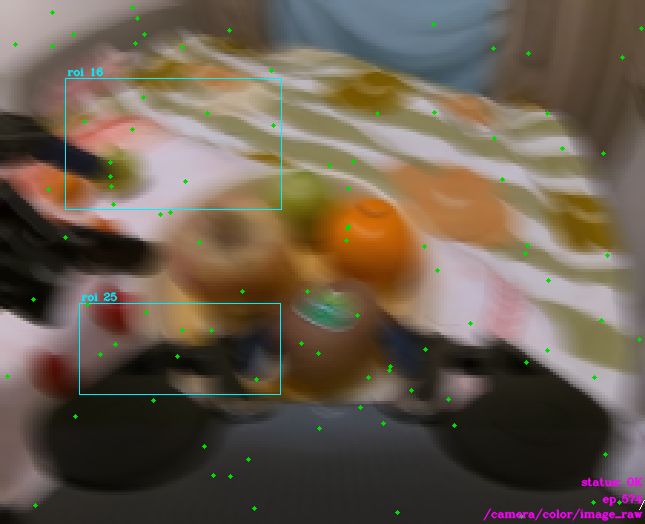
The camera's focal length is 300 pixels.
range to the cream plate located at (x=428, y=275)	18.7 cm
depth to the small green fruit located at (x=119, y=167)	26.4 cm
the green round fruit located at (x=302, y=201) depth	20.7 cm
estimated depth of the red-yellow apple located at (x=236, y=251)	15.3 cm
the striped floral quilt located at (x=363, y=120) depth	73.4 cm
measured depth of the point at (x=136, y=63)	100.7 cm
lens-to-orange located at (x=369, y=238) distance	18.1 cm
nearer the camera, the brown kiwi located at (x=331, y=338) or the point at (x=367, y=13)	the brown kiwi located at (x=331, y=338)
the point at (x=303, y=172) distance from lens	22.0 cm
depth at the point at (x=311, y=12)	119.5 cm
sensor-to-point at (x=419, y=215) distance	53.2 cm
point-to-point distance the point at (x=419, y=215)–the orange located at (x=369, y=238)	38.3 cm
